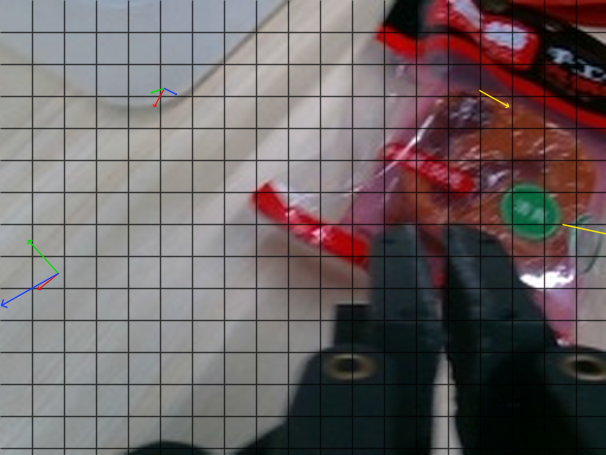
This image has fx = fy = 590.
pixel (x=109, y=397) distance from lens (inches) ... 5.9
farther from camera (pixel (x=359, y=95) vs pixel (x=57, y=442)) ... pixel (x=359, y=95)
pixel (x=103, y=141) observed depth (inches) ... 7.4
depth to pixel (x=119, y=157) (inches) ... 7.3
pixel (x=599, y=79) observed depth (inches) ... 7.8
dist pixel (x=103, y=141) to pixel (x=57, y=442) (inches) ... 3.5
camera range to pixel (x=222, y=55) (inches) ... 7.7
